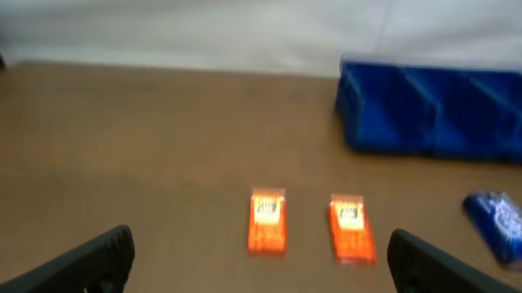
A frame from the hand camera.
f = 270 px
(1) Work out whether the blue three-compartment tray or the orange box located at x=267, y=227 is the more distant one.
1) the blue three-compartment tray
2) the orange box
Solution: 1) the blue three-compartment tray
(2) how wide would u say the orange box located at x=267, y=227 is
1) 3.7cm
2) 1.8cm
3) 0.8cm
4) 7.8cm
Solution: 1) 3.7cm
